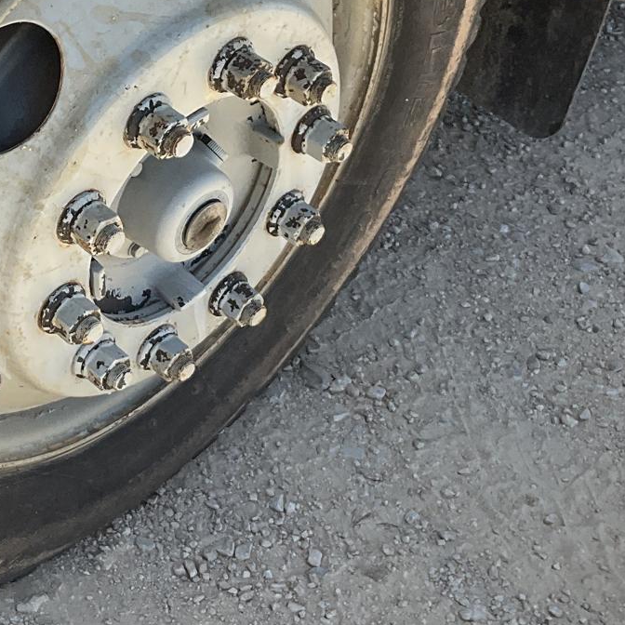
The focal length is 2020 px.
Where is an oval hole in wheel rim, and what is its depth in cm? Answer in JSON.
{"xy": [5, 91], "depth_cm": 164.2}
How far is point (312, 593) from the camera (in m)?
2.010
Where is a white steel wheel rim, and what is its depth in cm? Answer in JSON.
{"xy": [111, 59], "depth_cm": 164.5}
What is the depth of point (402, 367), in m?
2.241
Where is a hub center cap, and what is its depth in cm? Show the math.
Location: (178, 203)
Opposite edges: (131, 240), (220, 164)
Span in the image = sqrt((220 - 131)^2 + (240 - 164)^2) = 117 px
Real span ≈ 10.1 cm
Distance from the camera = focal length * real span / span in the image = 2020 * 10.1 / 117 = 174.4 cm
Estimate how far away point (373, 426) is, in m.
2.173
